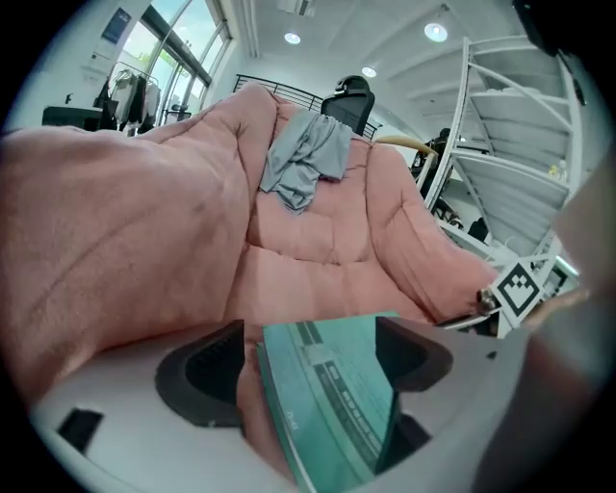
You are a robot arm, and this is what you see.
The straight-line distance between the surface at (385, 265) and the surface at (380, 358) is 13.9 in.
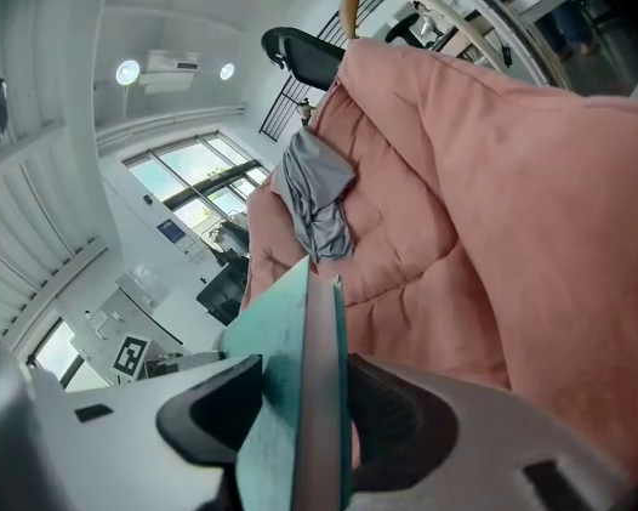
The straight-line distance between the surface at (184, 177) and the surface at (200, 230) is 61.8 in.
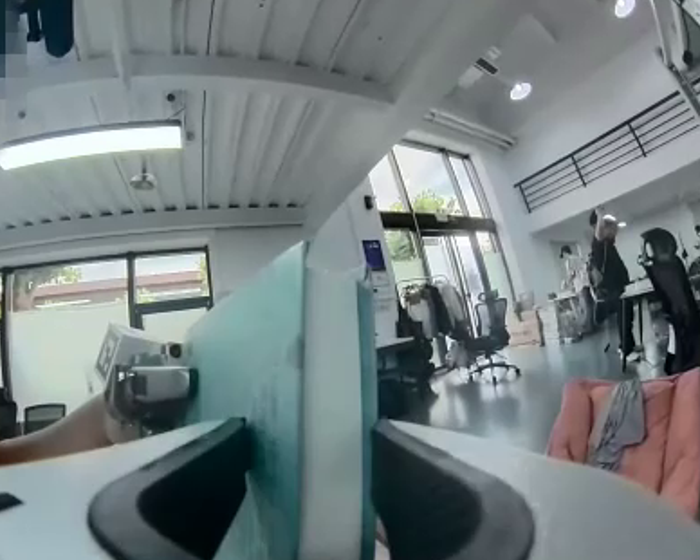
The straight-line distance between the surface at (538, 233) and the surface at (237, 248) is 264.9 in.
